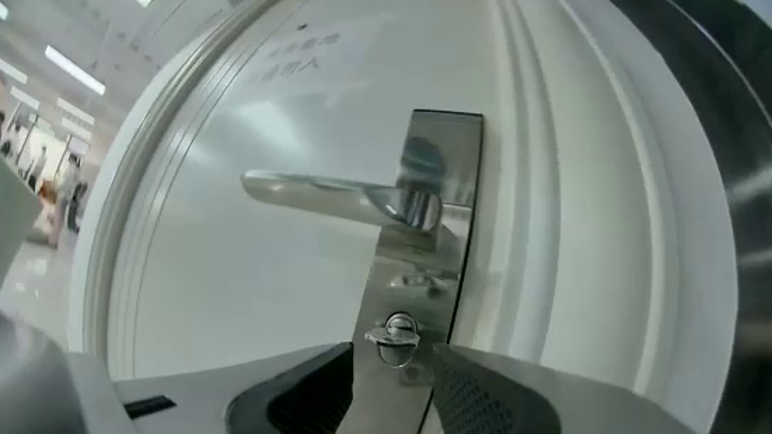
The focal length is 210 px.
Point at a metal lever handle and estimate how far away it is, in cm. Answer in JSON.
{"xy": [408, 210], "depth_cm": 9.9}
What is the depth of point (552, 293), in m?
0.098
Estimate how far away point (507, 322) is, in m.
0.105
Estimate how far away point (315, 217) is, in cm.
18.6
